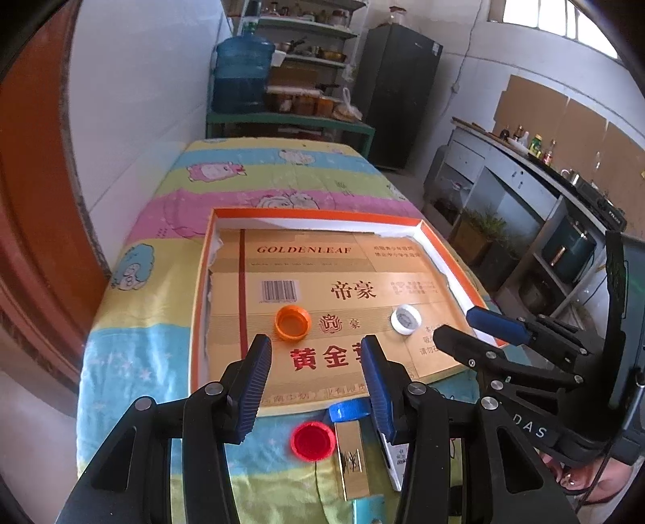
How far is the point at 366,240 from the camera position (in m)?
0.335

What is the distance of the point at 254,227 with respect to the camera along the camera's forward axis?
302 millimetres

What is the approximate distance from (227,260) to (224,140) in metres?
0.529

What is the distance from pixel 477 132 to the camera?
102.3cm

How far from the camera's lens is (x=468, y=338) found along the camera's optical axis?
134 millimetres

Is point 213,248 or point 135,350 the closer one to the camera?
point 135,350

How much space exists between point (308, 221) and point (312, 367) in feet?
0.621

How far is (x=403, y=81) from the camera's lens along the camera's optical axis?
62.97 inches

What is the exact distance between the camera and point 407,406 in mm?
72

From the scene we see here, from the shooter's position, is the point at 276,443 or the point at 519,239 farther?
the point at 519,239

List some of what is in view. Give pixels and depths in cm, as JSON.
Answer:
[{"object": "orange-rimmed tray", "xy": [205, 284], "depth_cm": 21.4}]

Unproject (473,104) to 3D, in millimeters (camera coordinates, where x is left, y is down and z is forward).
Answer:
(-1342, -1479, 1447)

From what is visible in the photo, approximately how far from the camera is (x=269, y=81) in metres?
0.903

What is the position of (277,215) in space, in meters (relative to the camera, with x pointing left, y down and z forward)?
(0.049, -0.074, 0.300)

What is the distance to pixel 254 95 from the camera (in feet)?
2.915

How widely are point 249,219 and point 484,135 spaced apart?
1417mm

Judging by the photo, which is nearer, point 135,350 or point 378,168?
point 135,350

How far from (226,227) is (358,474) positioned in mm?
291
